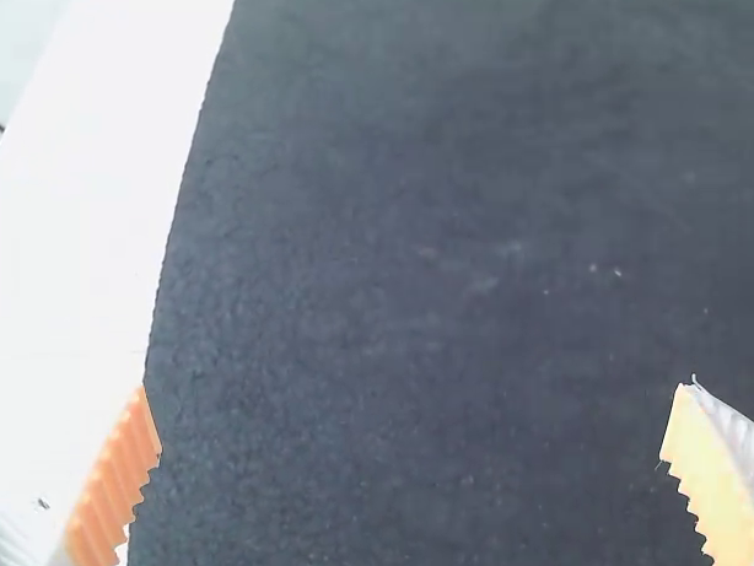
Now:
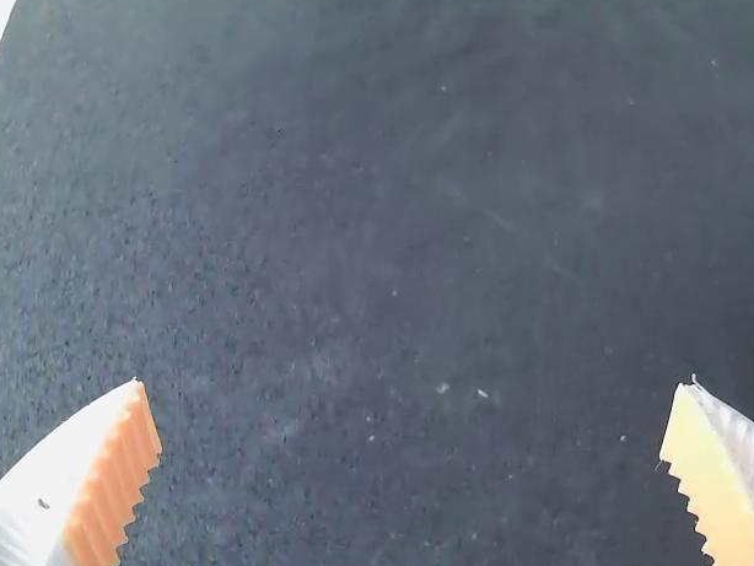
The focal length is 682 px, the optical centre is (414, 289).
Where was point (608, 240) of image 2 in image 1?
[697, 198]
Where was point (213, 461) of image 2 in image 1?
[433, 300]
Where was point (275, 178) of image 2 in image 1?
[482, 139]
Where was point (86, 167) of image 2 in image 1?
[332, 116]
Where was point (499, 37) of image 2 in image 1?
[628, 74]
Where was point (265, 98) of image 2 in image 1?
[472, 91]
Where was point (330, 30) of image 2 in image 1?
[514, 55]
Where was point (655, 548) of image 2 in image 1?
[729, 384]
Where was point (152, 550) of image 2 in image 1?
[376, 360]
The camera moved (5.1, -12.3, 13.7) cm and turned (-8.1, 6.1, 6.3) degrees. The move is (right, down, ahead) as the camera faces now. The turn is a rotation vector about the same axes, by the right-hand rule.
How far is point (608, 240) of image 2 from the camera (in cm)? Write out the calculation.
Same point in image 1: (697, 198)
Lens distortion: too large to triangulate
Depth by eye ≈ 30.5 cm
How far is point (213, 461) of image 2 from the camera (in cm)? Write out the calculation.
Same point in image 1: (433, 300)
Lens distortion: too large to triangulate
Depth by eye ≈ 26.9 cm
